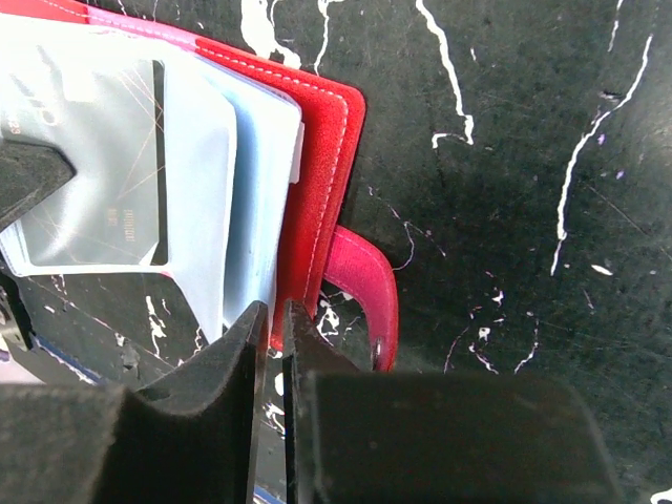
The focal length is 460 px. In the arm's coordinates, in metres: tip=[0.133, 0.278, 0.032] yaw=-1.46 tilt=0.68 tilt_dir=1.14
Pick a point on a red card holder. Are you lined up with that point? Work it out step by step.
Red card holder: at (331, 102)
Spot straight below the gripper: (299, 287)
Gap right in the picture ~ 0.009 m
Gap up in the picture ~ 0.064 m
Picture right, in the arm's axes = (cos(yaw), sin(yaw)) = (cos(-1.46), sin(-1.46)) = (0.111, -0.994)
Picture up, in the arm's axes = (-sin(yaw), cos(yaw)) = (0.994, 0.111)
Move = gap right * picture right + gap up * picture up = 0.009 * (0.111, -0.994) + 0.064 * (0.994, 0.111) = (0.065, -0.002) m
Goal = tip + move = (0.133, 0.278) + (0.065, -0.002) = (0.198, 0.276) m
Length of the move = sqrt(0.065**2 + (-0.002)**2) = 0.065 m
Lined up (within 0.02 m)? 0.065 >= 0.02, so no
